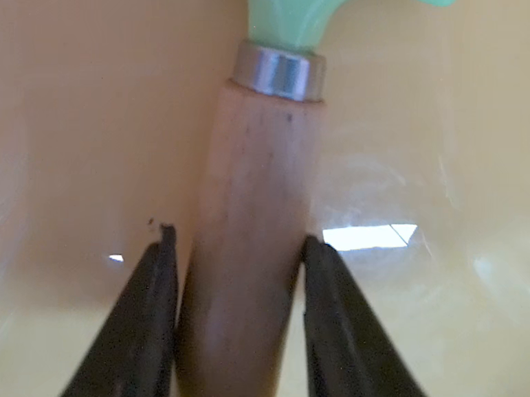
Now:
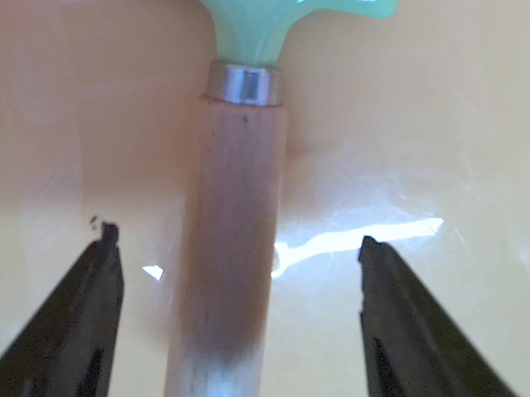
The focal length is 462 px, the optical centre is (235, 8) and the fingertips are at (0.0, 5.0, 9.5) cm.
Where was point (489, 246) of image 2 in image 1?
[453, 256]
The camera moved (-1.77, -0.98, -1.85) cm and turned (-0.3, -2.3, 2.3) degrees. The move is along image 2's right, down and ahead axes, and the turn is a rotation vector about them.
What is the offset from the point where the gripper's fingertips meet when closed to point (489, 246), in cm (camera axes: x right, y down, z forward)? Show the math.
Match in image 1: (453, 256)
Lens distortion: small
Without the rotation = (453, 256) rotated by (0.3, 2.3, -2.3) degrees = (485, 248)
Shift in x = 485 − 489 = -4 px, too small to triangulate
Estimated depth ≈ 12.4 cm
Right of the camera ≈ 6.8 cm
Down from the camera ≈ 6.0 cm
Offset = (right, down, depth) − fingertips = (6.8, 6.0, 12.4) − (0.0, 5.0, 9.5) = (6.8, 1.0, 2.9) cm
Between the fingers? no
